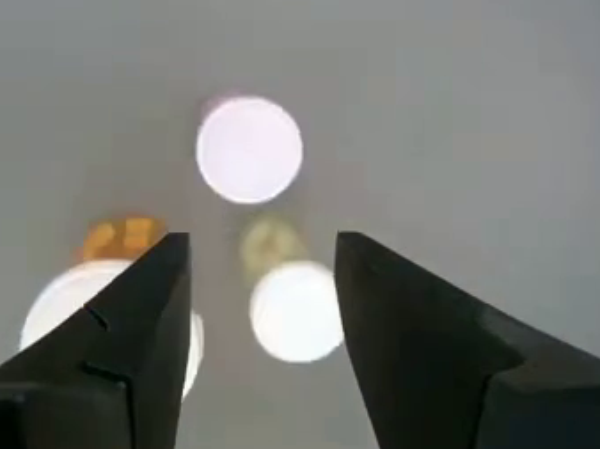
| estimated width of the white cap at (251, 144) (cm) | 2.7 |
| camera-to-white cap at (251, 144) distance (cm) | 14.5 |
